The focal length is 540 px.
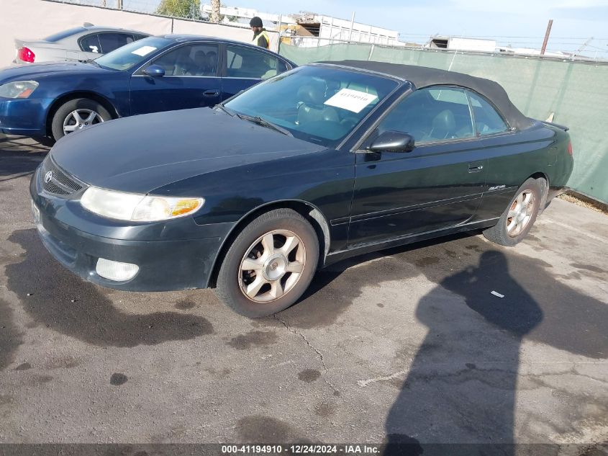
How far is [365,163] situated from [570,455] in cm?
214

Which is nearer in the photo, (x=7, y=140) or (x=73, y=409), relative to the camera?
(x=73, y=409)

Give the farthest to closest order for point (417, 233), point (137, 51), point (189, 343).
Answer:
point (137, 51), point (417, 233), point (189, 343)

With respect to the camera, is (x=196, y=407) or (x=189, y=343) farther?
(x=189, y=343)

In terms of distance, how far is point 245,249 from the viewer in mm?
3334

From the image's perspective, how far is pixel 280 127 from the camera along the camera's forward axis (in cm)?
408

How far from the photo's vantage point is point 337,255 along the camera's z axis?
3895mm

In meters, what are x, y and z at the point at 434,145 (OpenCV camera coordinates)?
(1.04, -0.65, 4.27)

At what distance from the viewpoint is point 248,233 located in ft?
10.8

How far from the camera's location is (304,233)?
3574mm

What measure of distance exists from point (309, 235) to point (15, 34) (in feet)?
43.6

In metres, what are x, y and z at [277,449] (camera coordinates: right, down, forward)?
(-0.12, 1.03, 2.51)

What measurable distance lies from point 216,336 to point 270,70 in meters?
5.59

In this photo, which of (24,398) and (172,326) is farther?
(172,326)

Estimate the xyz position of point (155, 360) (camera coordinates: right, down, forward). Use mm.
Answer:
(-836, 747, 3031)

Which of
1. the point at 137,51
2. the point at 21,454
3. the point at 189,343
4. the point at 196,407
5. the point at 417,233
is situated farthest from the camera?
the point at 137,51

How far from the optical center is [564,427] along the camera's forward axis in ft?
9.61

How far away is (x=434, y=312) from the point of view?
402 centimetres

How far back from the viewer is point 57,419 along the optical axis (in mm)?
2504

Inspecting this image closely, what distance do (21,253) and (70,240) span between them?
3.99 ft

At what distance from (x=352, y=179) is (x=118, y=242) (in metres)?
1.60

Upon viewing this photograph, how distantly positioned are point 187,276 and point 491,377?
76.5 inches

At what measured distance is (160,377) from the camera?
9.52 ft
